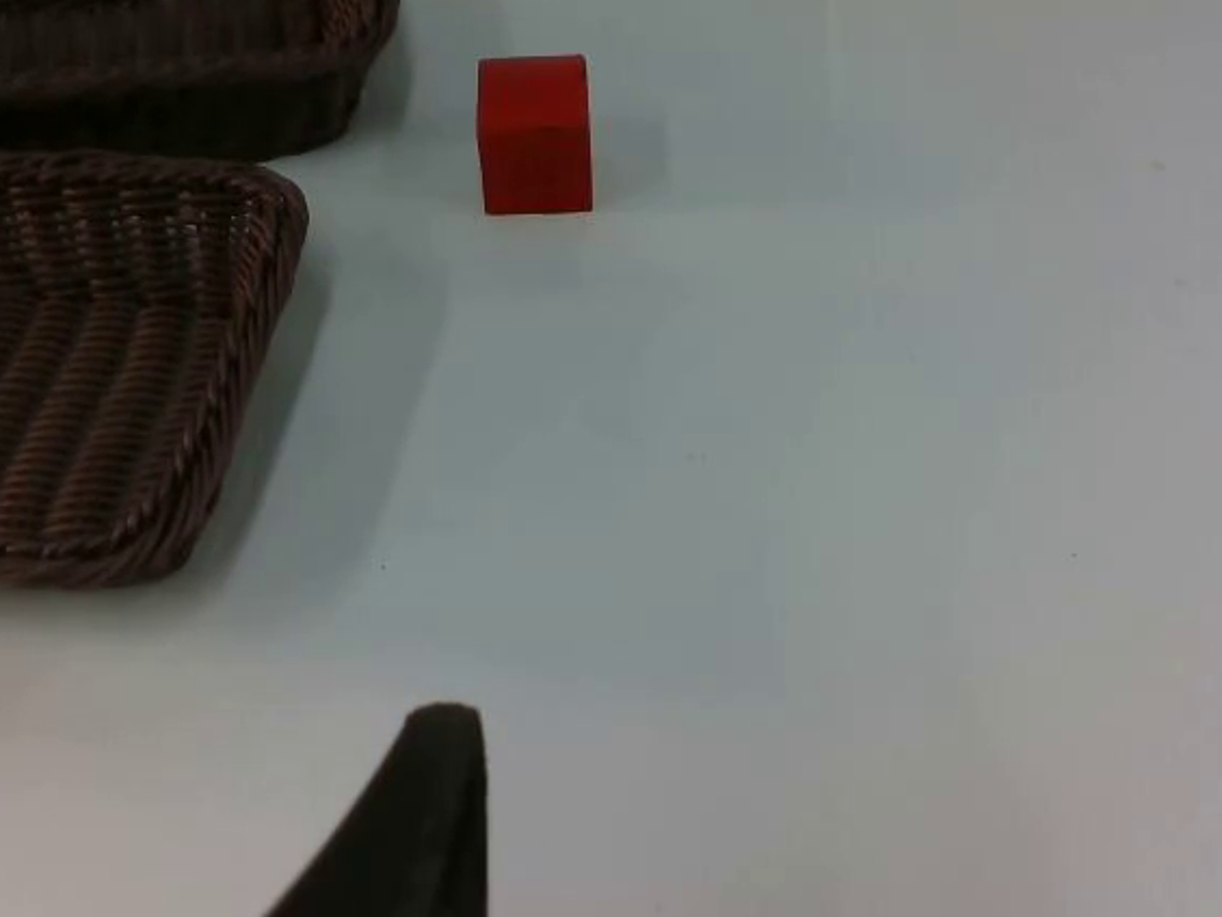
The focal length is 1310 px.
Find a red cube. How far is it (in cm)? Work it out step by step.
Position in the image: (535, 135)
Edge pixels: (531, 58), (536, 213)
Apparent span = sqrt((536 - 531)**2 + (213 - 58)**2) = 155 px
Real span ~ 6.7 cm
Depth = focal length * real span / apparent span = 1310 * 6.7 / 155 = 56.6 cm
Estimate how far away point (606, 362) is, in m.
0.532
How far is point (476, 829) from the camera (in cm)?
10.2
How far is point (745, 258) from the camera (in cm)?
56.7
